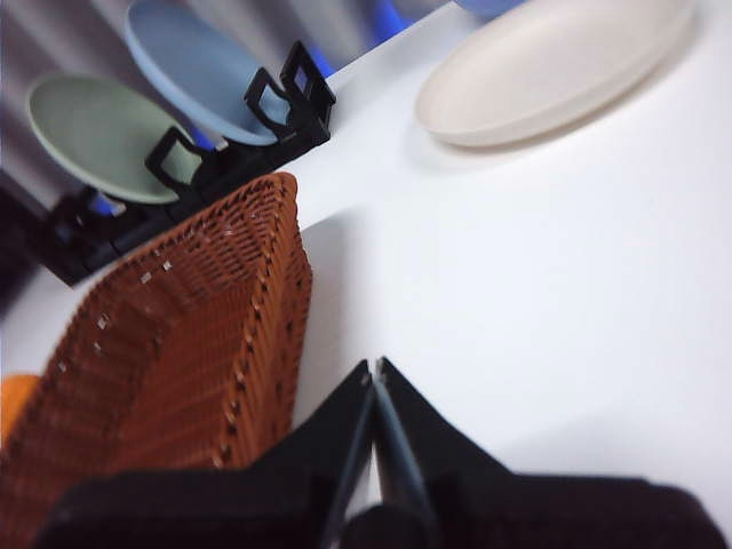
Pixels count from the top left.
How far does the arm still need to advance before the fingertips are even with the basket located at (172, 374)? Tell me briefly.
21.4 centimetres along the approach axis.
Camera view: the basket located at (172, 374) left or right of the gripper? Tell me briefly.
The answer is left.
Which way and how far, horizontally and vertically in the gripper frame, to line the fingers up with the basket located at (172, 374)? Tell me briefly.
Go 14.5 centimetres to the left and 12.9 centimetres down.
